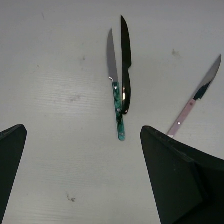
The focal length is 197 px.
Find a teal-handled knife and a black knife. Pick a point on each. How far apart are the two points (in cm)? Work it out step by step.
Teal-handled knife: at (117, 103), depth ≈ 37.5 cm
Black knife: at (125, 66), depth ≈ 39.1 cm
Difference across the image ≈ 7.7 cm
Depth difference = 39.1 - 37.5 = 1.6 cm
Distance = √(difference across the image² + depth difference²) = √(7.7² + 1.6²) = 7.9 cm
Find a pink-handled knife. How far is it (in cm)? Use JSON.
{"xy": [194, 101], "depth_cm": 38.1}
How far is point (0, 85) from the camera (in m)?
0.39
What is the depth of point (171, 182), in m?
0.10
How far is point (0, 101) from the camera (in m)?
0.38
